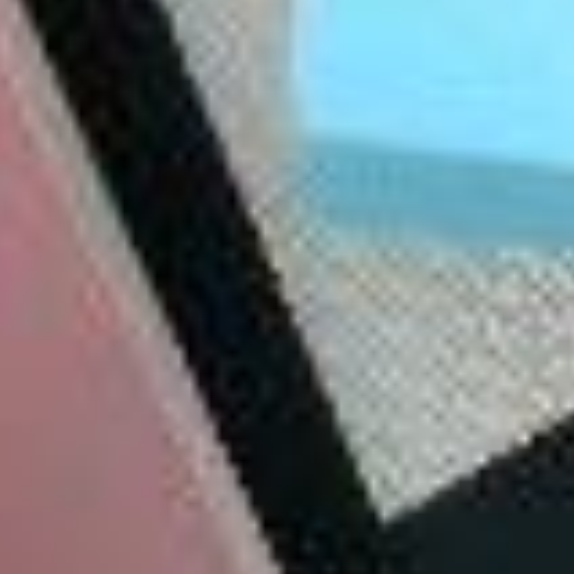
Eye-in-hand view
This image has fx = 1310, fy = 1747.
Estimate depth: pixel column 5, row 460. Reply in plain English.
16.9 centimetres from the camera.

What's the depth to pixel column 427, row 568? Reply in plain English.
I'd say 21.0 centimetres.

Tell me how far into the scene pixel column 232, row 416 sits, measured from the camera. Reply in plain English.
Pixel column 232, row 416 sits about 20.1 centimetres away.

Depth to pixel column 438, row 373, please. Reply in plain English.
Somewhere near 19.6 centimetres.

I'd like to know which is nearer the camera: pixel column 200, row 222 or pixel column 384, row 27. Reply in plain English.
Pixel column 384, row 27.

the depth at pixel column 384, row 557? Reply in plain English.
I'd estimate 21.0 centimetres.

